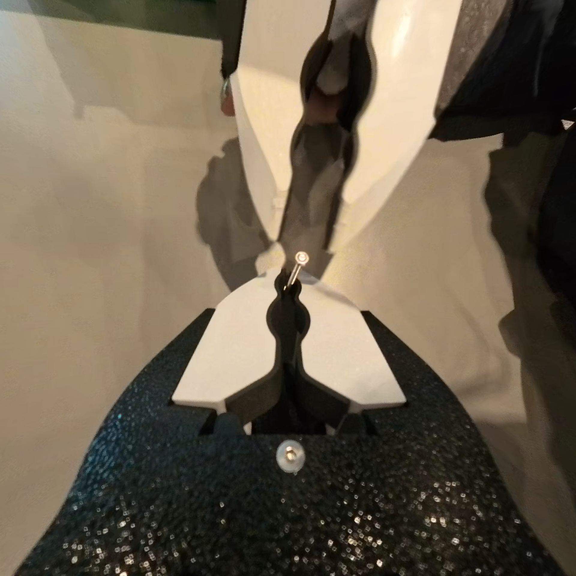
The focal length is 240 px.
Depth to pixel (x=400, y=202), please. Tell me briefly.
Around 6.9 inches.
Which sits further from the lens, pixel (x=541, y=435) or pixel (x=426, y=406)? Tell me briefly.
Pixel (x=541, y=435) is farther.
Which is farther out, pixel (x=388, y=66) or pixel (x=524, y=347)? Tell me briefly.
Pixel (x=524, y=347) is deeper.
